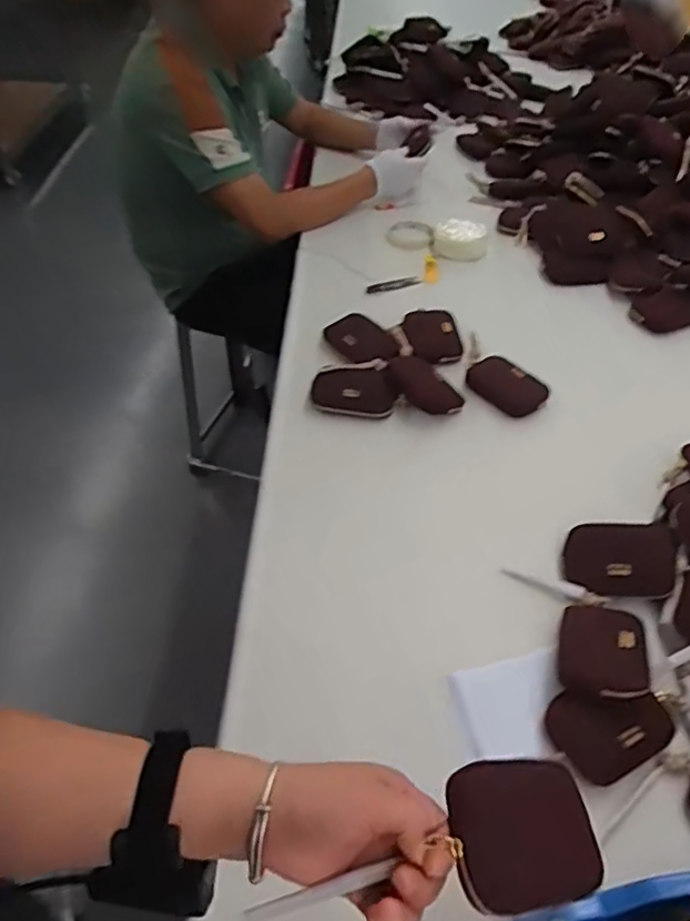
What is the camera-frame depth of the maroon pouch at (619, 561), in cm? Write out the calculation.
Opposite edges: (561, 561), (677, 561)
Real size across the line of sight ≈ 12.7 cm
Size in the image = 677 - 561 = 116 px
Focal length ≈ 650 px
Depth = focal length * real size / size in the image = 650 * 12.7 / 116 = 71.2 cm
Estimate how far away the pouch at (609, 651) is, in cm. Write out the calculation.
Opposite edges: (556, 652), (647, 652)
Real size across the line of sight ≈ 8.9 cm
Size in the image = 647 - 556 = 91 px
Depth = focal length * real size / size in the image = 650 * 8.9 / 91 = 63.6 cm
